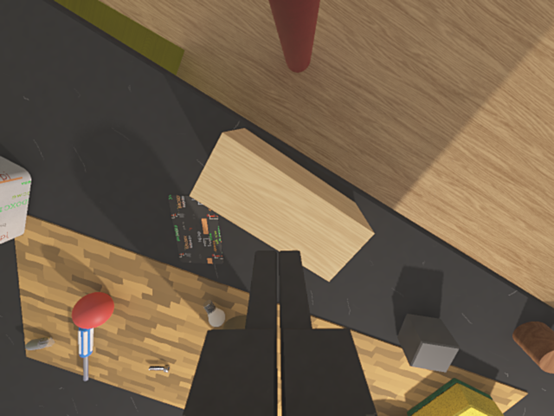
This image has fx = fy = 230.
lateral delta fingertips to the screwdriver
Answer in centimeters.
Left by 27.7 centimeters.
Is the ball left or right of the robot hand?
Left.
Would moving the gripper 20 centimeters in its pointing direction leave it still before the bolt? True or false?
False.
